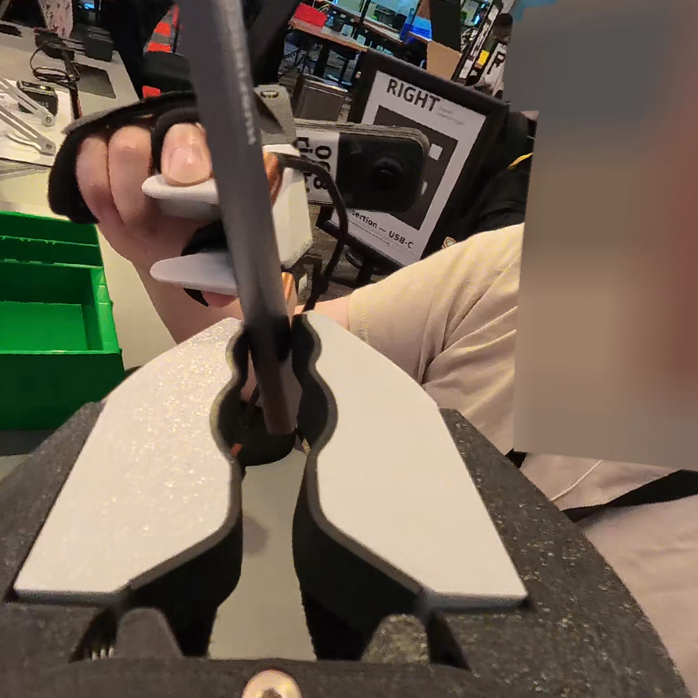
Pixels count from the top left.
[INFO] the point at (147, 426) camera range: 8.5cm
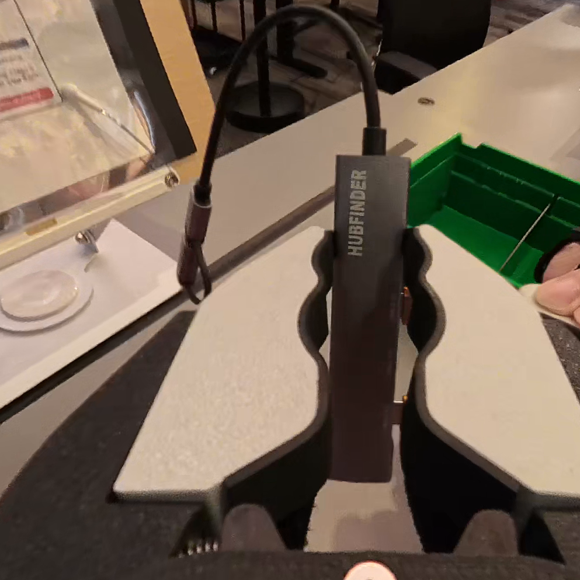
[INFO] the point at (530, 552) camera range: 6.1cm
